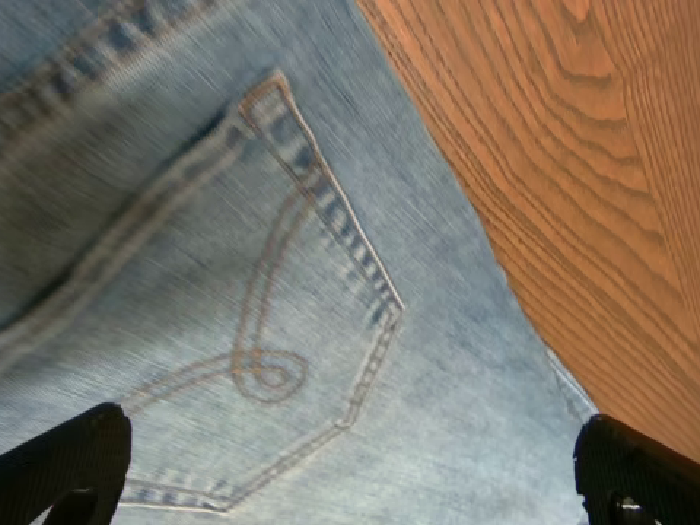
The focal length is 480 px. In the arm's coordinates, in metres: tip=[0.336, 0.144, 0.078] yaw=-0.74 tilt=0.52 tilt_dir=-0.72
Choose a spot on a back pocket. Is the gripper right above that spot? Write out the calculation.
Back pocket: at (216, 320)
Going straight down, the gripper lands at: (225, 264)
Gap right in the image ≈ -0.005 m
Gap up in the image ≈ -0.021 m
Image right, in the arm's axes = (cos(yaw), sin(yaw)) = (cos(-0.74), sin(-0.74)) = (0.738, -0.674)
Image up, in the arm's axes = (-sin(yaw), cos(yaw)) = (0.674, 0.738)
Move = gap right × image right + gap up × image up = -0.005 × (0.738, -0.674) + (-0.021) × (0.674, 0.738) = (-0.018, -0.012) m
Goal = tip + move = (0.336, 0.144) + (-0.018, -0.012) = (0.318, 0.132) m
Distance to move = √((-0.018)² + (-0.012)²) = 0.022 m
Lined up (within 0.02 m)? 0.022 ≥ 0.02, so no
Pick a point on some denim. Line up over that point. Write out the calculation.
Denim: at (190, 250)
Going straight down, the gripper lands at: (225, 264)
Gap right in the image ≈ -0.010 m
Gap up in the image ≈ 0.008 m
Image right, in the arm's axes = (cos(yaw), sin(yaw)) = (cos(-0.74), sin(-0.74)) = (0.738, -0.674)
Image up, in the arm's axes = (-sin(yaw), cos(yaw)) = (0.674, 0.738)
Move = gap right × image right + gap up × image up = -0.010 × (0.738, -0.674) + 0.008 × (0.674, 0.738) = (-0.002, 0.013) m
Goal = tip + move = (0.336, 0.144) + (-0.002, 0.013) = (0.334, 0.157) m
Distance to move = √((-0.002)² + 0.013²) = 0.013 m
Already lined up (within 0.02 m)? 0.013 < 0.02, so yes
